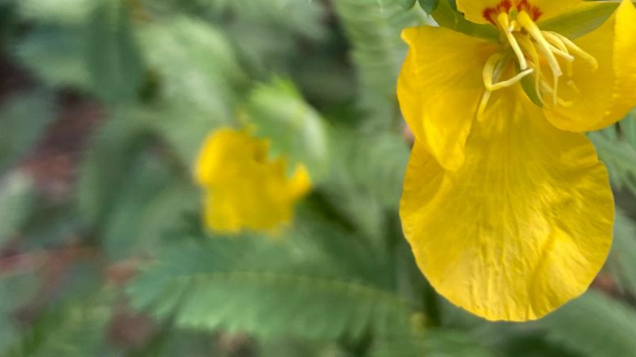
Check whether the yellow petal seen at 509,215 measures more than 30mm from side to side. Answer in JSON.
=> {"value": false}
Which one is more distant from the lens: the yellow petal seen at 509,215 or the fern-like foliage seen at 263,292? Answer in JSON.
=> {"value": "fern-like foliage"}
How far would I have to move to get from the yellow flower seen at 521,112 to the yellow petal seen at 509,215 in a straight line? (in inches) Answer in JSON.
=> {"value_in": 0.3}
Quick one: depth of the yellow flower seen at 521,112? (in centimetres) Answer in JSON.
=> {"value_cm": 8.4}
